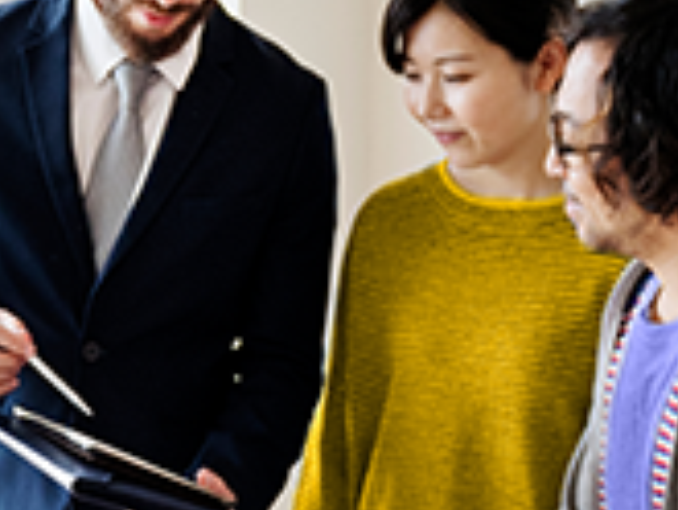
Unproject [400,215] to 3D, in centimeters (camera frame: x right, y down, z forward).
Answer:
(5, -3, 217)

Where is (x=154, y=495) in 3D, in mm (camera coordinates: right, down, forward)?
(-149, 194, 1989)

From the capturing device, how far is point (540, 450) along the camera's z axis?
2.11 m

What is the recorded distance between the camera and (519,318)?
2.11 m

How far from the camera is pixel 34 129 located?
7.47ft

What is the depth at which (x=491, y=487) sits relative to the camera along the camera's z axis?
7.03 feet

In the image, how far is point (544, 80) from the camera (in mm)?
2097

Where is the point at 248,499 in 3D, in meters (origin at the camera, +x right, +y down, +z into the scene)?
(-0.08, 0.22, 2.26)

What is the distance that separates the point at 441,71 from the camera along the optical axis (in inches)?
82.2

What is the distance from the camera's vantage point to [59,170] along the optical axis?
2.27m

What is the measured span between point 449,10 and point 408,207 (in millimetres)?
194

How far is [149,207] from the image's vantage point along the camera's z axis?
7.43 ft

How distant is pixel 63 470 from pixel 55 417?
0.95 feet

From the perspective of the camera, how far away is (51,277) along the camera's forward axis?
2.29 m
